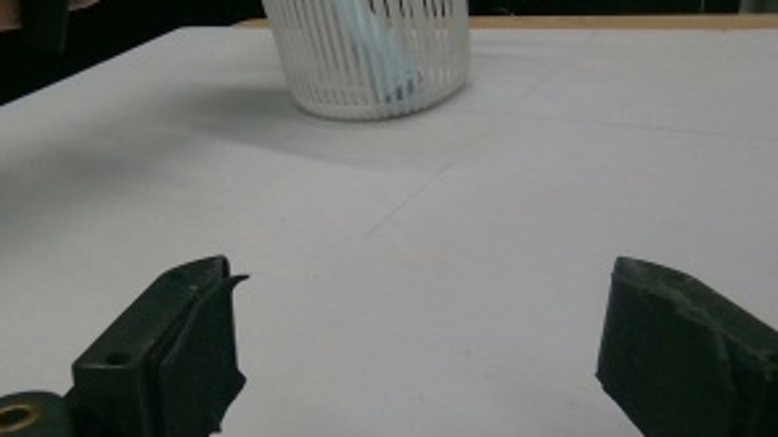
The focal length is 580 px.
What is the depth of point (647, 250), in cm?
21.3
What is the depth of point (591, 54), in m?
0.381
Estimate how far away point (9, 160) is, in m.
0.433
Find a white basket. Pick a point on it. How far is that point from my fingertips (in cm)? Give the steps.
Where the fingertips would meet: at (417, 314), depth ≈ 11.2 cm
White basket: at (366, 19), depth ≈ 31.5 cm
Ahead = object depth - fingertip depth = 31.5 - 11.2 = 20.3 cm
Right of the fingertips ≈ -1.2 cm
Down from the fingertips ≈ -14.9 cm
Total distance = sqrt(ahead^2 + right^2 + down^2) = sqrt(20.3^2 + (-1.2)^2 + (-14.9)^2) = 25.2 cm
